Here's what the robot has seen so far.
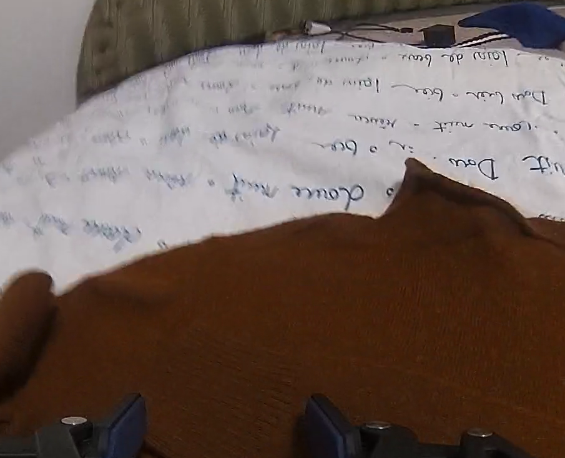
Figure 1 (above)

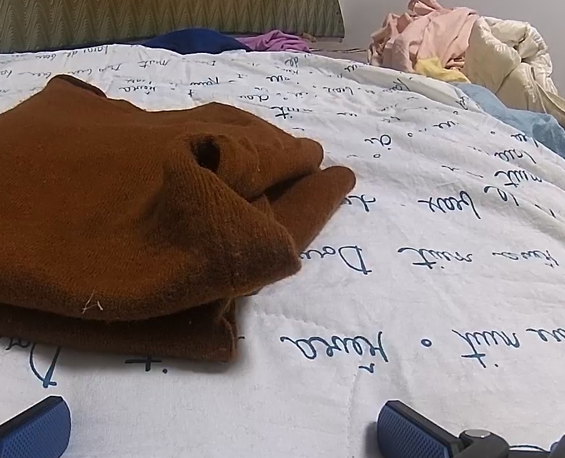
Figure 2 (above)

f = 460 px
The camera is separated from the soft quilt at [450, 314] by 20 centimeters.
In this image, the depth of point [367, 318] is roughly 20 centimeters.
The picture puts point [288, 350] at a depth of 17 centimeters.
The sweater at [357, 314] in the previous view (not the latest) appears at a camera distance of 21 centimeters.
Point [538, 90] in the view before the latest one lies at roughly 40 centimeters from the camera.
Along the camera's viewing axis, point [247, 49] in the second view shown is 115 centimeters out.
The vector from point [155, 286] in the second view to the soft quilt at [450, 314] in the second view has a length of 13 centimeters.
